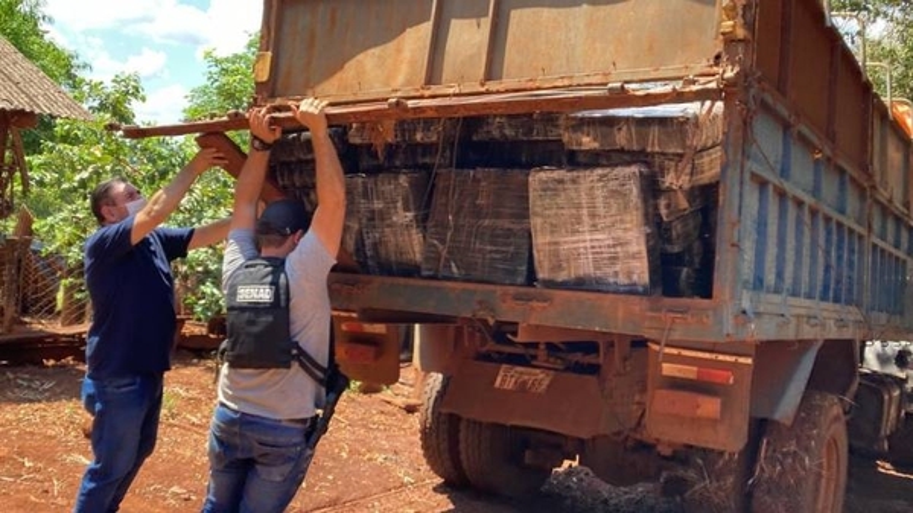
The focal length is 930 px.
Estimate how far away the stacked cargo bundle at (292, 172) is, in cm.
448.8
